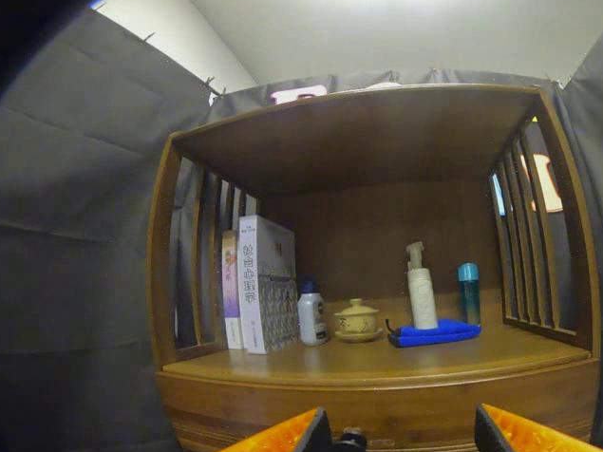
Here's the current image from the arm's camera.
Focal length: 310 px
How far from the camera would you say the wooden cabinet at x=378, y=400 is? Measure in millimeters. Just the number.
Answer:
249
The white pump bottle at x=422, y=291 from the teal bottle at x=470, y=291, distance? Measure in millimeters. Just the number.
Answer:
89
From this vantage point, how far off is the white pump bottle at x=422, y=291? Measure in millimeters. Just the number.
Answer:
514
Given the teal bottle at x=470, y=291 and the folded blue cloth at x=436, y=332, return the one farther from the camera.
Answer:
teal bottle
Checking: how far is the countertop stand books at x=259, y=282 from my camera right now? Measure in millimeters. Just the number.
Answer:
490
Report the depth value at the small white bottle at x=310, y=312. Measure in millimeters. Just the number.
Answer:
521
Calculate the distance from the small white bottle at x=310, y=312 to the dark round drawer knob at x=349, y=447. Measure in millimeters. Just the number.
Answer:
314
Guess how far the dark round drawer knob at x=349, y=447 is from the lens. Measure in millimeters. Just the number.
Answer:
212
